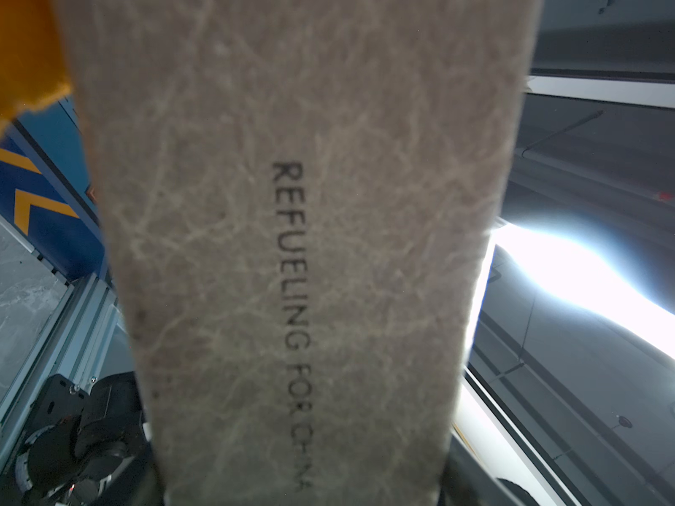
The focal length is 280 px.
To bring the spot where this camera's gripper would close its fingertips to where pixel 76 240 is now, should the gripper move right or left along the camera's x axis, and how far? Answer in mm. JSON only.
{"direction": "left", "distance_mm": 477}

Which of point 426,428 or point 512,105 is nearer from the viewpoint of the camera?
point 512,105

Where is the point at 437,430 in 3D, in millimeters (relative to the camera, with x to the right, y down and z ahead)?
(25, 42, 76)

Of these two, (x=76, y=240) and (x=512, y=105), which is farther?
(x=76, y=240)

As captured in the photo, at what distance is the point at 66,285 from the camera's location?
1.524ft

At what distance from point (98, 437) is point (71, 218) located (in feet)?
1.234

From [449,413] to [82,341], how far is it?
0.594 meters

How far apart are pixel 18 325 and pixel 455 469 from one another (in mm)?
535

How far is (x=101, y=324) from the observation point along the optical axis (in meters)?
0.493

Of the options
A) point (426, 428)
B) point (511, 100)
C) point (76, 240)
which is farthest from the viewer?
point (76, 240)

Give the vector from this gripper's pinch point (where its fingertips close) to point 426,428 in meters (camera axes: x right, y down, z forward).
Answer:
(0.033, -0.007, -0.020)

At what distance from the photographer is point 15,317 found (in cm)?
33.9

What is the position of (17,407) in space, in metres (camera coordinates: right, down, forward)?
(-0.394, 0.179, 0.307)

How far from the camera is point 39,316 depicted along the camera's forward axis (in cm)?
37.4

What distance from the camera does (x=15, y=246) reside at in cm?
37.4

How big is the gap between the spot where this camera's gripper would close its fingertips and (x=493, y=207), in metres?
0.079

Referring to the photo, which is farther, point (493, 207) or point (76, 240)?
point (76, 240)

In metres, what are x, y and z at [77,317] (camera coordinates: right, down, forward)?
(-0.452, 0.105, 0.446)

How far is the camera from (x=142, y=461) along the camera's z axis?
71 mm

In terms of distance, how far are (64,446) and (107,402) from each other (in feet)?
0.223

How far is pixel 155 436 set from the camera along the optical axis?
0.066 meters

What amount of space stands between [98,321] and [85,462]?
30.2cm

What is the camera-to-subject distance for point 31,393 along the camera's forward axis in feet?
1.072

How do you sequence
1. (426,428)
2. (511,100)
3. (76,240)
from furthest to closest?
(76,240), (426,428), (511,100)

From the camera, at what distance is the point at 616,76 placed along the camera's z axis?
1.354 metres

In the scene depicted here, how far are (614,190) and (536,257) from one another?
1.674 metres
